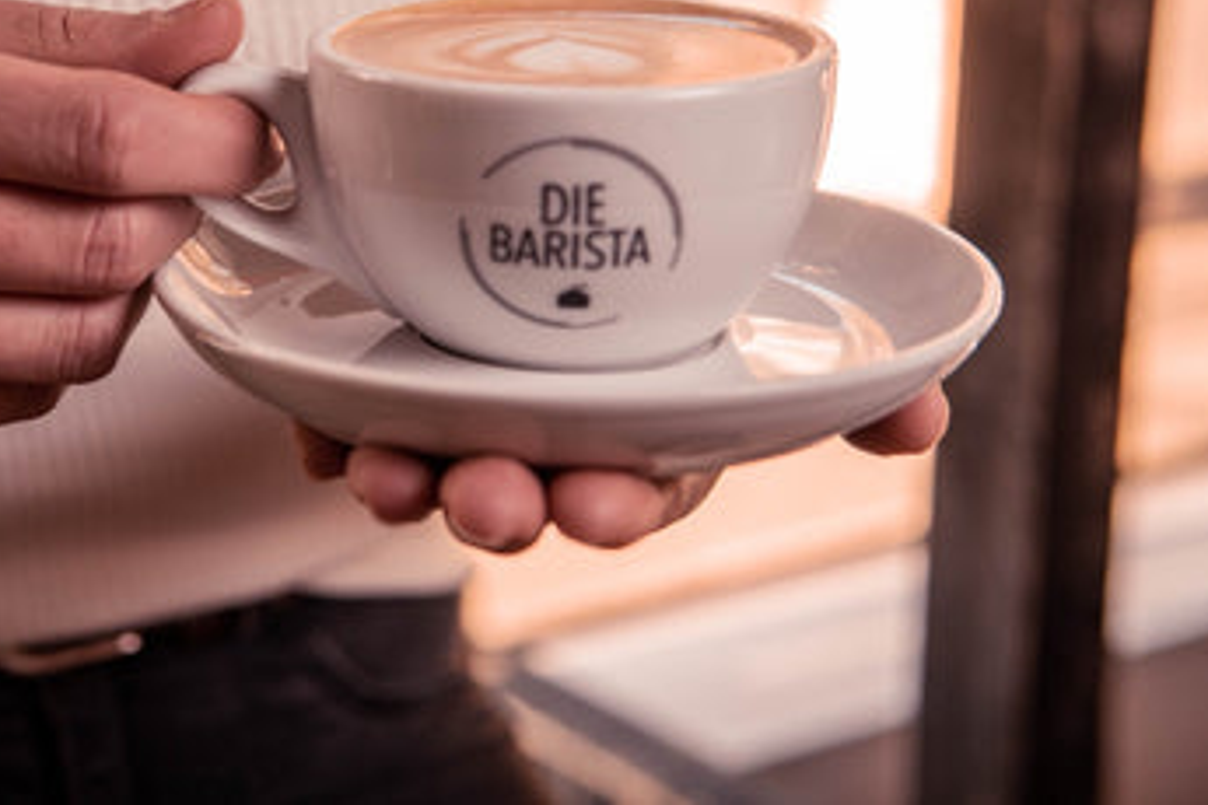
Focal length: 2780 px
the white ceramic cup at (x=544, y=169) depth: 50.6 cm.
pixel (x=309, y=229) distance to camera: 56.0 cm.
Euclidean the white ceramic cup at (x=544, y=169)–pixel (x=309, y=229): 7.0 cm.
